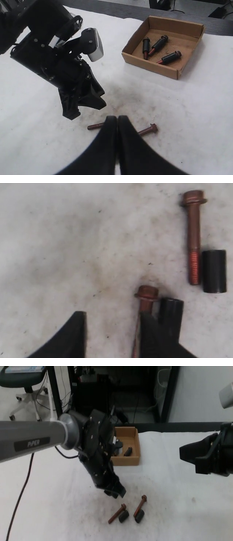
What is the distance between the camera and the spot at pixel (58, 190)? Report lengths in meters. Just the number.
0.161
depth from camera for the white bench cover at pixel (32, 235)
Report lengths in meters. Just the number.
0.158
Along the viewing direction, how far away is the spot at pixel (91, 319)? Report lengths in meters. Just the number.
0.171
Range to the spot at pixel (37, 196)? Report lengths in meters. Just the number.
0.158
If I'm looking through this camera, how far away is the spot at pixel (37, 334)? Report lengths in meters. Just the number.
0.162
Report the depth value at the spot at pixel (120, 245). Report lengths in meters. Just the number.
0.174
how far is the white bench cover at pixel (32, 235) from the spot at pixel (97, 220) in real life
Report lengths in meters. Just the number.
0.049
